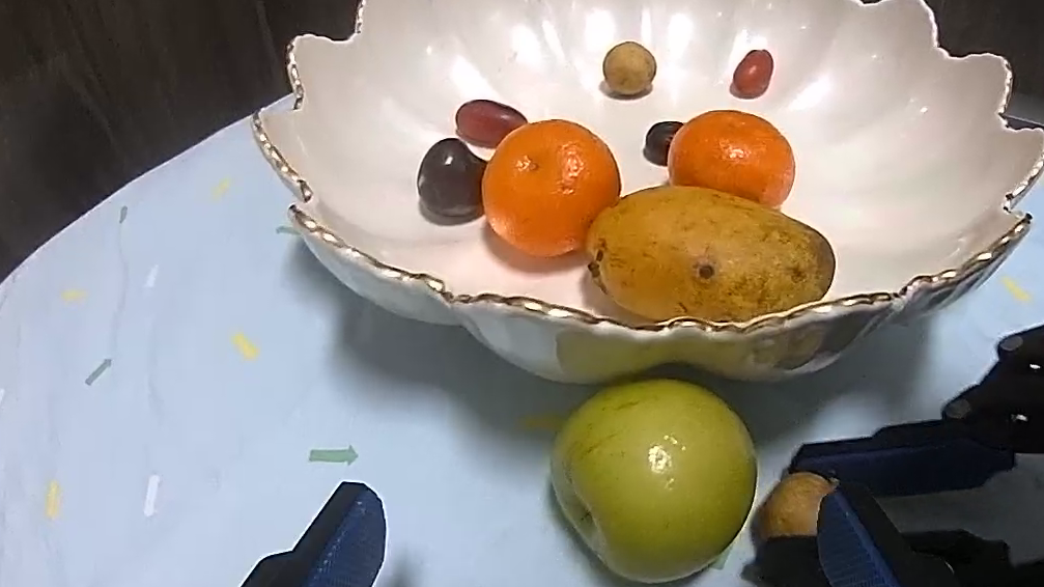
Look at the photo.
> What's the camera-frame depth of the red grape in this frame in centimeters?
About 29 centimeters.
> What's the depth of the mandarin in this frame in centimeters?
About 20 centimeters.
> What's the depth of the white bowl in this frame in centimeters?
About 26 centimeters.
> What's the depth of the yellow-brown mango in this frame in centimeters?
About 17 centimeters.
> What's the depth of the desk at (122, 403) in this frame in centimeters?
About 18 centimeters.
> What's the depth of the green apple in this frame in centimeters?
About 13 centimeters.
